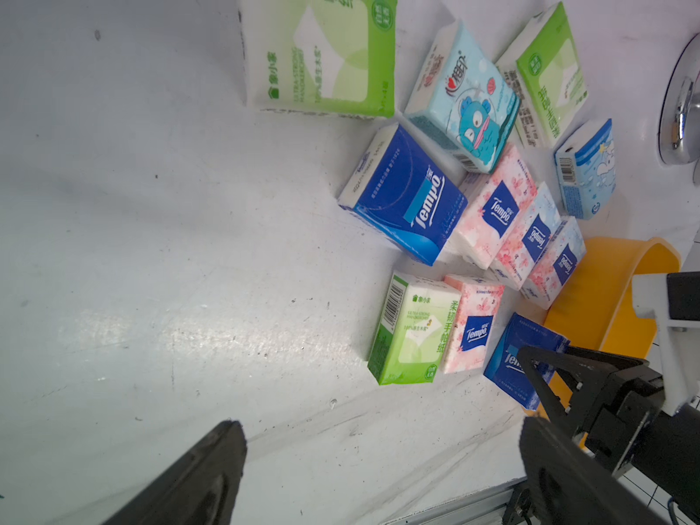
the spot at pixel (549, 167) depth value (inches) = 10.4
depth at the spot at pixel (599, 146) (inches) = 9.6
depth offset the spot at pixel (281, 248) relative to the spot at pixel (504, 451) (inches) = -8.3
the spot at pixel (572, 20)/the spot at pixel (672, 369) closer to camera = spot at pixel (672, 369)
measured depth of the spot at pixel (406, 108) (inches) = 7.1
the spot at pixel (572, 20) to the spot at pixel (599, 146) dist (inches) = 3.9
